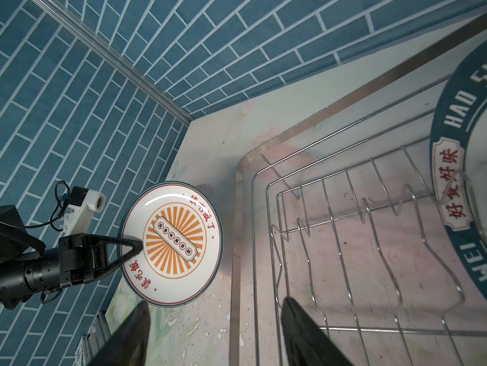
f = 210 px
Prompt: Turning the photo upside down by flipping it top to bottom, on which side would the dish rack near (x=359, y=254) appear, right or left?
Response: Right.

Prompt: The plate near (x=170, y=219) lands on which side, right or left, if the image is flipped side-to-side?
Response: Right.

